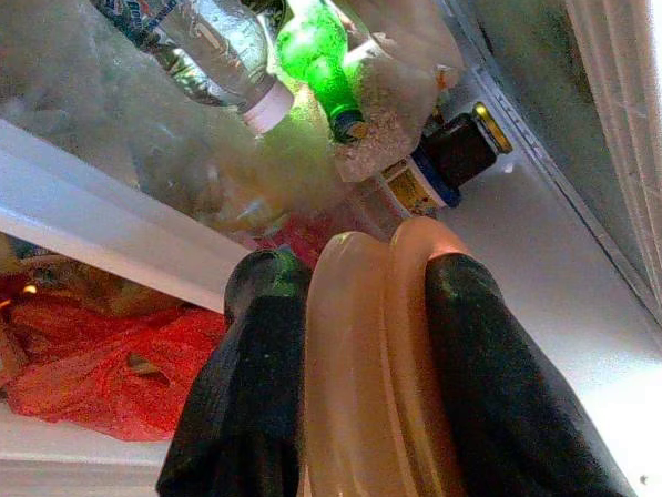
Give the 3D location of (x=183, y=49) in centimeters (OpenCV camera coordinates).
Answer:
(-6.8, -9.2, 20.5)

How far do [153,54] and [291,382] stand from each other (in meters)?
0.194

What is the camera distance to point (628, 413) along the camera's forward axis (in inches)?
14.88

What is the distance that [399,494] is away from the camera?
62mm

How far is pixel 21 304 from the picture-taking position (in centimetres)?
27.1

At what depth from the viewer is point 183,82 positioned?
21.4 centimetres

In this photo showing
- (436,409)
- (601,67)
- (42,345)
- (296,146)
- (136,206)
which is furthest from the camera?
(296,146)

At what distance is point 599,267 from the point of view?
1.368ft

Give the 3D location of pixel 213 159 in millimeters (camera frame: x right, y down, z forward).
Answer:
(-76, -58, 290)

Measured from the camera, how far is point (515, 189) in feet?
1.554

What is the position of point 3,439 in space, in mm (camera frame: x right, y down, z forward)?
(-184, 108, 252)

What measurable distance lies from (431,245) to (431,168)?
37.2 centimetres

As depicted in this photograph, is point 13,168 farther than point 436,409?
Yes

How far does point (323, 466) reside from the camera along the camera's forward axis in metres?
0.064

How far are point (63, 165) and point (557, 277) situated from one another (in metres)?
0.426

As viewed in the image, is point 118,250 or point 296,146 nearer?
point 118,250

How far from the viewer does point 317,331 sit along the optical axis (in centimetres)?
7.6

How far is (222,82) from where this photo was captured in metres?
0.217

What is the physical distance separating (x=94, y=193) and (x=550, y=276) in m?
0.416

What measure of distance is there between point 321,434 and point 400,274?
0.103ft

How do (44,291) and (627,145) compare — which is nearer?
(627,145)

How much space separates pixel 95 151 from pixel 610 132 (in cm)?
24.7

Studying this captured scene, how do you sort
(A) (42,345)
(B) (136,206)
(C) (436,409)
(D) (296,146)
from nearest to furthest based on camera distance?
(C) (436,409) < (B) (136,206) < (A) (42,345) < (D) (296,146)
